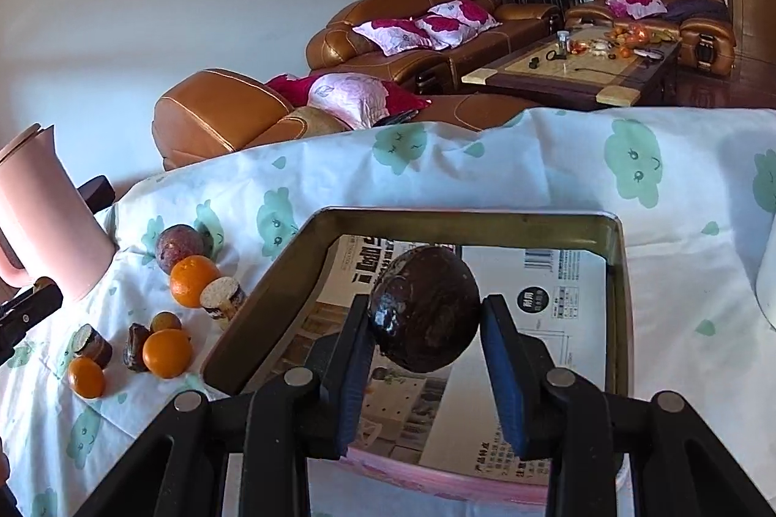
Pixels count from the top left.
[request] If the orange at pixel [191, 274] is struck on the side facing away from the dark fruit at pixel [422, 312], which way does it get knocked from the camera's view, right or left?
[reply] Right.
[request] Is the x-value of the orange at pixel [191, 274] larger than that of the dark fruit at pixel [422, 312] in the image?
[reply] No.
